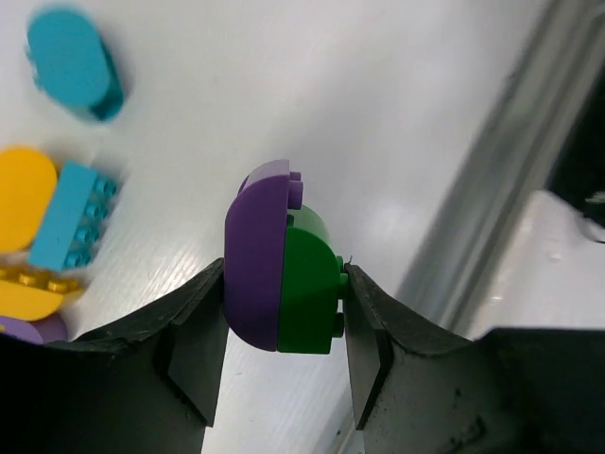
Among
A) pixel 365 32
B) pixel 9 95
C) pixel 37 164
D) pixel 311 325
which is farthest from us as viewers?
pixel 365 32

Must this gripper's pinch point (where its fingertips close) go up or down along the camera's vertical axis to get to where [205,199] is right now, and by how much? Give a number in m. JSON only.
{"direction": "up", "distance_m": 0.039}

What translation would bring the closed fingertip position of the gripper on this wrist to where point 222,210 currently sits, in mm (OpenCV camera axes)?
(-50, -31, 113)

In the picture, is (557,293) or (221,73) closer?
(221,73)

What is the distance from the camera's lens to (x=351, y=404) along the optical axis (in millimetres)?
276

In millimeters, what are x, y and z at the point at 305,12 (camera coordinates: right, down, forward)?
(2, -166, 281)

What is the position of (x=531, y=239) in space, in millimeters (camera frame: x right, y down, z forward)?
(189, 8, 304)

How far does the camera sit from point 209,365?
0.368 ft

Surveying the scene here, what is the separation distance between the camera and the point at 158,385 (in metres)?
0.073

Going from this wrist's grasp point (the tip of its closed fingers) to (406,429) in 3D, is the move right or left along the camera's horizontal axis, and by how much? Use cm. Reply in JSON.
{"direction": "right", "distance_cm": 2.5}

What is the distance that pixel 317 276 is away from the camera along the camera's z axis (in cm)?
12.4

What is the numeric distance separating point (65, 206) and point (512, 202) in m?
0.333

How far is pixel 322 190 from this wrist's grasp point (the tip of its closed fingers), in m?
0.137

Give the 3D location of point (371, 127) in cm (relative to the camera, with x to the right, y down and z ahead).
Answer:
(5.4, -8.0, 28.7)

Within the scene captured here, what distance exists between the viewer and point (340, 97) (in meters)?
0.283

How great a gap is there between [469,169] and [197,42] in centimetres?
23.3

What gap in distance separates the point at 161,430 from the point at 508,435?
6.7 cm

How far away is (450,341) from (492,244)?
27.1 cm

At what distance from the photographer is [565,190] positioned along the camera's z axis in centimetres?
31.0

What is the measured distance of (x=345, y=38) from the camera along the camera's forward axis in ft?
0.939

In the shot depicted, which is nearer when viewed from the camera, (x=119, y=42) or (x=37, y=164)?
(x=37, y=164)

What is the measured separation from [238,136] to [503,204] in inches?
8.93

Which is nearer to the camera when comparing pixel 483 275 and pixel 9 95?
pixel 9 95

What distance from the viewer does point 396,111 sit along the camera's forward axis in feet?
0.958

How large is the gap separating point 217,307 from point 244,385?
16.1cm

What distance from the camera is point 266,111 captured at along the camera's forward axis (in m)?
0.271

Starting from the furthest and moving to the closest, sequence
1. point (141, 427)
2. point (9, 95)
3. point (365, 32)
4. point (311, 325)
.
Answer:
point (365, 32)
point (9, 95)
point (311, 325)
point (141, 427)
